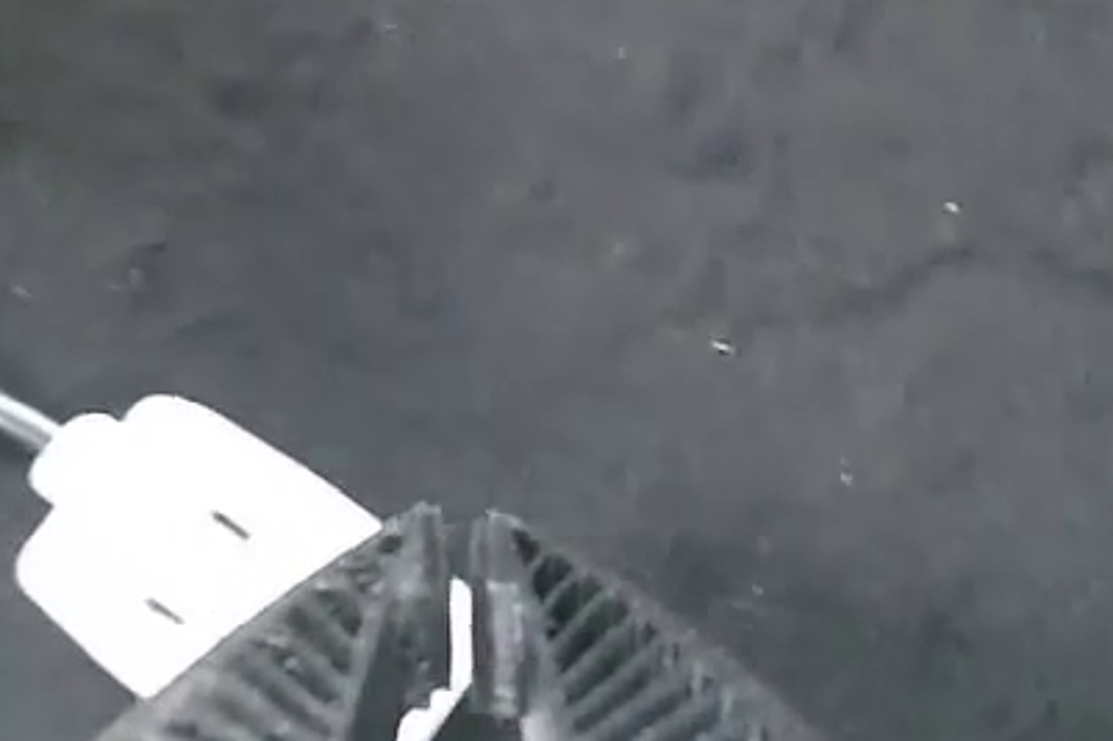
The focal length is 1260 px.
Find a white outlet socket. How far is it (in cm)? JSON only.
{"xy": [165, 537], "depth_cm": 15.4}
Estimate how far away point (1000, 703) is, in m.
0.157
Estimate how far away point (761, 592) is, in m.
0.159
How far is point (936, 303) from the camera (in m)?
0.162
